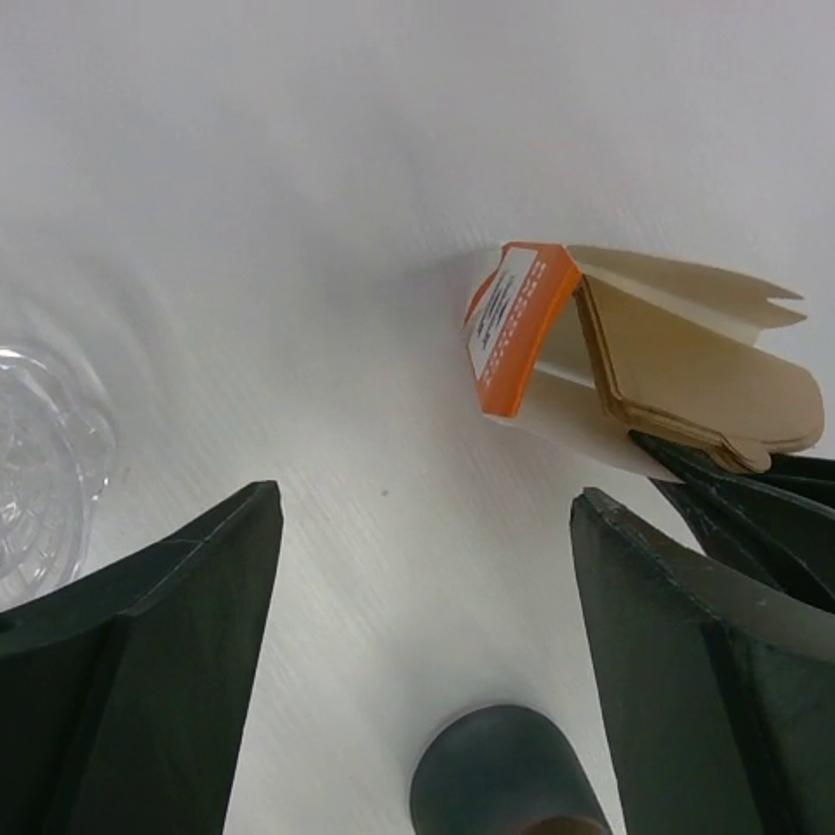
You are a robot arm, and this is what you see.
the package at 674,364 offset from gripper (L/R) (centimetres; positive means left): -8
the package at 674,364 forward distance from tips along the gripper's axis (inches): 3
